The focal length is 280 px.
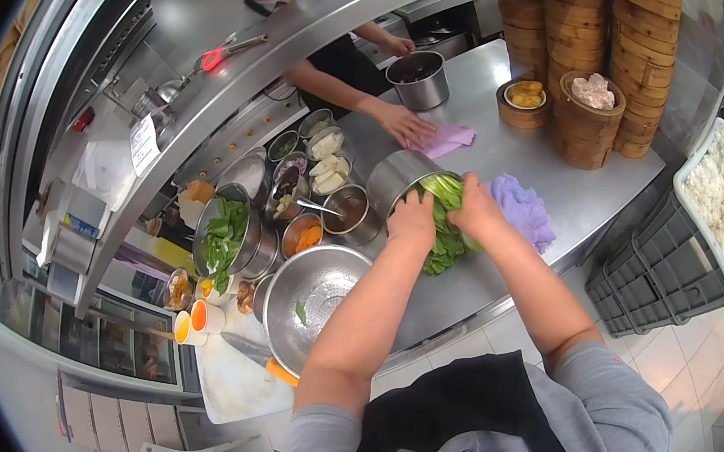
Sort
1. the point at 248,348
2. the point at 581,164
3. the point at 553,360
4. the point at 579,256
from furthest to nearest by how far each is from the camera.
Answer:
the point at 579,256 > the point at 248,348 > the point at 581,164 > the point at 553,360

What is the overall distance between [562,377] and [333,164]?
2.095 ft

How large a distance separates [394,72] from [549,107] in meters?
0.459

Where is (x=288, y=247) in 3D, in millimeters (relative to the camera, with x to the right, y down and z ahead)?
(-183, 53, 675)

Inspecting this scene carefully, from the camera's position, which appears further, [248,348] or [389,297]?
[248,348]

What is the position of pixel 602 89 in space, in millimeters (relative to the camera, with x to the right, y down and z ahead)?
(470, -276, 340)

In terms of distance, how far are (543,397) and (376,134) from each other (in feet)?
2.612

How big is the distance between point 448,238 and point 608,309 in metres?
1.003

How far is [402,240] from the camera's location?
1.262 ft

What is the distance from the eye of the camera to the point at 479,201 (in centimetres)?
39.6

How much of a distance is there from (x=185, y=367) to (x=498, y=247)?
187.5cm

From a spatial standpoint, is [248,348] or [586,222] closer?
[586,222]

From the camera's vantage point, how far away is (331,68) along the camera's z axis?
87.7 centimetres

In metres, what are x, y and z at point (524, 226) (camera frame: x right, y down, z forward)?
(0.312, 0.001, 0.472)

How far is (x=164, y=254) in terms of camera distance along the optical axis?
783mm

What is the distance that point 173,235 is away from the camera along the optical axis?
0.784m

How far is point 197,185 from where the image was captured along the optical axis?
70.8 cm

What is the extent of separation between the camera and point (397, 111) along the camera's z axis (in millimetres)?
682

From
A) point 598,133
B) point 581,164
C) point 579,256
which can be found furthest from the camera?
point 579,256

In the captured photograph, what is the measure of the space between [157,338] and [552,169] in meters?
2.257

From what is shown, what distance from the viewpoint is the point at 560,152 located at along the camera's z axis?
513 mm

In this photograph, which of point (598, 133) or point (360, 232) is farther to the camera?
point (360, 232)

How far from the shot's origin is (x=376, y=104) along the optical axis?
0.695m
